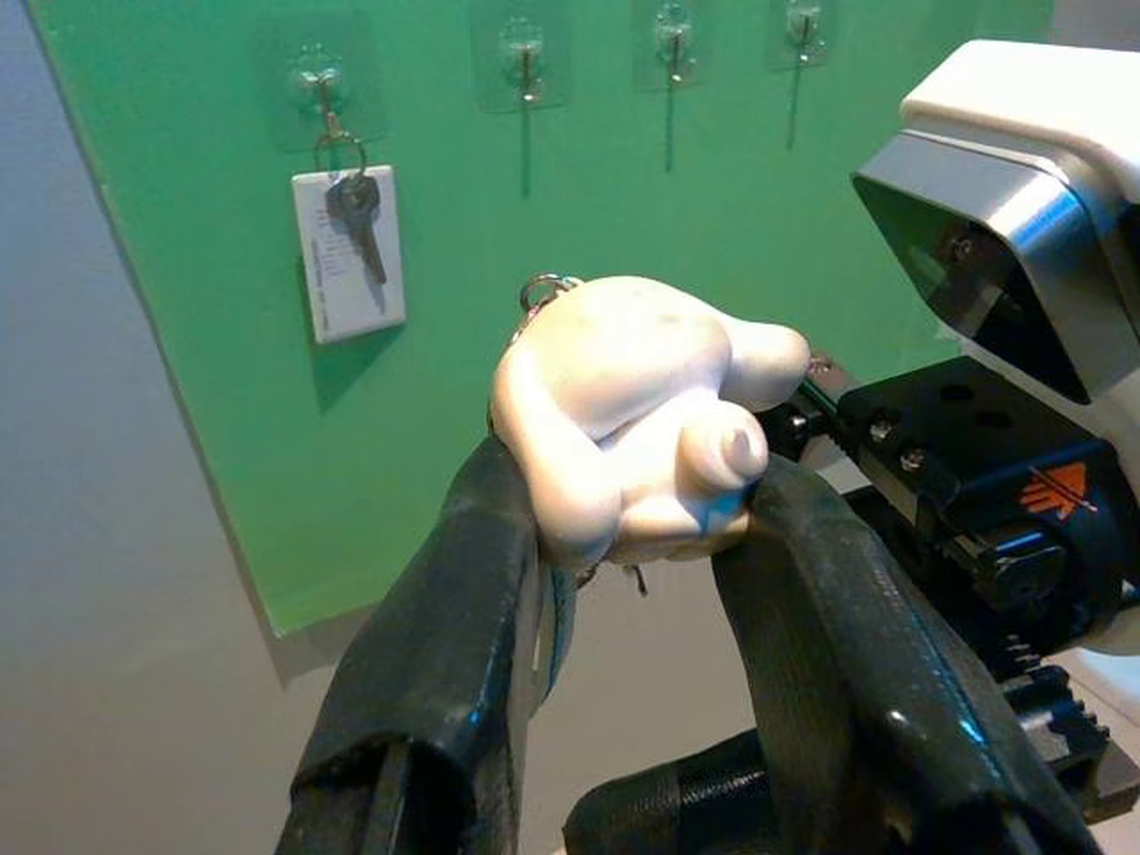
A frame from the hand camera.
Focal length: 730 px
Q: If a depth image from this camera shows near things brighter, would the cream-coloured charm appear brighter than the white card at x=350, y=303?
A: Yes
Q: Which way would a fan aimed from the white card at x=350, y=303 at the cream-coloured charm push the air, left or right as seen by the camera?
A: Right
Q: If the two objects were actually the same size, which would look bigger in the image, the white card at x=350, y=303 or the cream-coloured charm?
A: The cream-coloured charm
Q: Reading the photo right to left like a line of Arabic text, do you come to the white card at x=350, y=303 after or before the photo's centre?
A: After
